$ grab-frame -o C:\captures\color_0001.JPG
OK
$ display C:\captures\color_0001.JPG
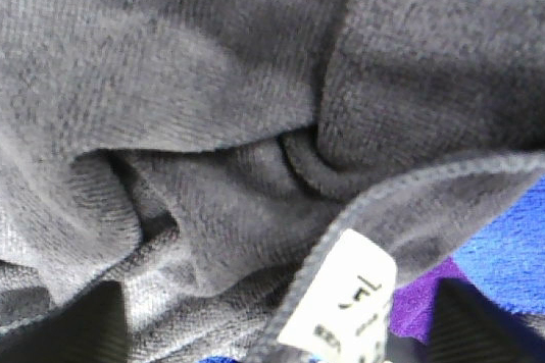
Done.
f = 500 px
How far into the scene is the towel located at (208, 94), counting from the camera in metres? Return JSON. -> {"estimate_m": 0.104}
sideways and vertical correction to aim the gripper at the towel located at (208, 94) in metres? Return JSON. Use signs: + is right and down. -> {"right_m": -0.014, "down_m": -0.053}
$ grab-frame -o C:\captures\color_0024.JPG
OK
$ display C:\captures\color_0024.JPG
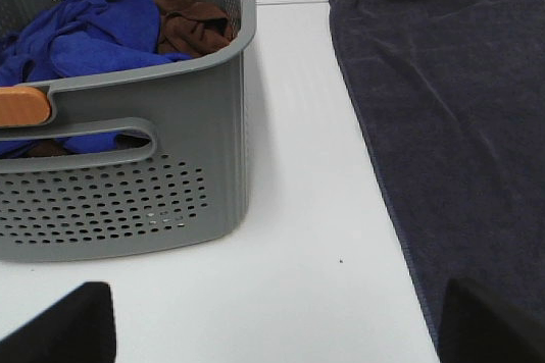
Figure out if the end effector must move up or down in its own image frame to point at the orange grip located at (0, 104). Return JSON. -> {"estimate": "up"}
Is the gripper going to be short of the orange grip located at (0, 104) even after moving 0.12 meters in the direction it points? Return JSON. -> {"estimate": true}
